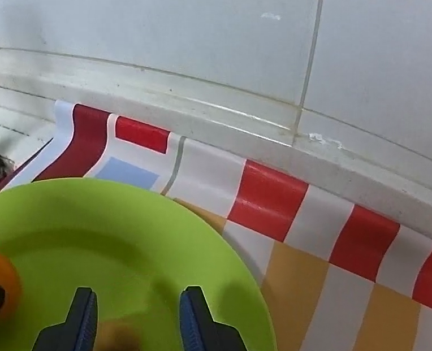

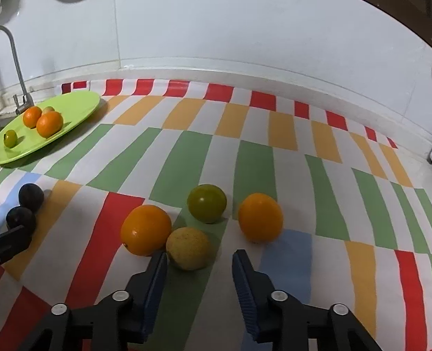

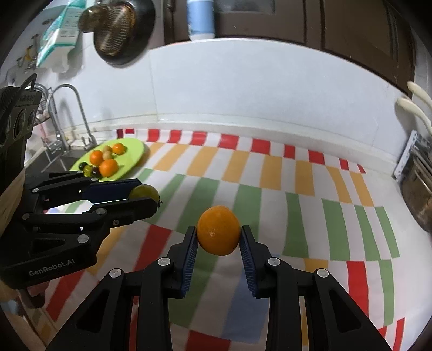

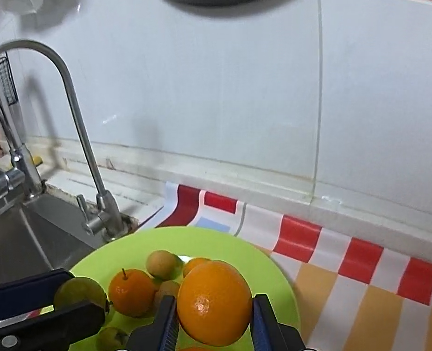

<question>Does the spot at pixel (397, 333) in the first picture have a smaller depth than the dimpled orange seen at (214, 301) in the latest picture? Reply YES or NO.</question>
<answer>NO</answer>
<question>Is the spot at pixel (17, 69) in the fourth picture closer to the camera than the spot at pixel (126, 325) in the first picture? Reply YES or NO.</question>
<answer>NO</answer>
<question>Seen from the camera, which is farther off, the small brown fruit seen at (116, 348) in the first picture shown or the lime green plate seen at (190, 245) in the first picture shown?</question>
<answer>The lime green plate</answer>
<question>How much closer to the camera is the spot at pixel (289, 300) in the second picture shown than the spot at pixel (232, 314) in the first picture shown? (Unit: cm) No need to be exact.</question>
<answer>9 centimetres</answer>
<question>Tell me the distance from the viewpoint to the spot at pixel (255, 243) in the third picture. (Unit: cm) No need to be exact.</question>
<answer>9 centimetres</answer>
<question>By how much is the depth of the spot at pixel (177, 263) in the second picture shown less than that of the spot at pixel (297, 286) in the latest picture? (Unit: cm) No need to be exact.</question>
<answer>11 centimetres</answer>
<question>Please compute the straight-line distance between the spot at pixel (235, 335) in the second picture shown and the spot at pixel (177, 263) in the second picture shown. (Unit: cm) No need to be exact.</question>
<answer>6 centimetres</answer>
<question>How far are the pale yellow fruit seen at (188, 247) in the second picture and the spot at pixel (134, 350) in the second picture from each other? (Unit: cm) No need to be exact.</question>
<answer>7 centimetres</answer>
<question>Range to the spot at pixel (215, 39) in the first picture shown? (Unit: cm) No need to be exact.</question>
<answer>20 centimetres</answer>
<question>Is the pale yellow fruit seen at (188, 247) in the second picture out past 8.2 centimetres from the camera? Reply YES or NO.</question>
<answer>YES</answer>
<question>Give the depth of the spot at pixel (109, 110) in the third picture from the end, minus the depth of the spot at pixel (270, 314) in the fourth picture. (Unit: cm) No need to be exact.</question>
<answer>20 centimetres</answer>
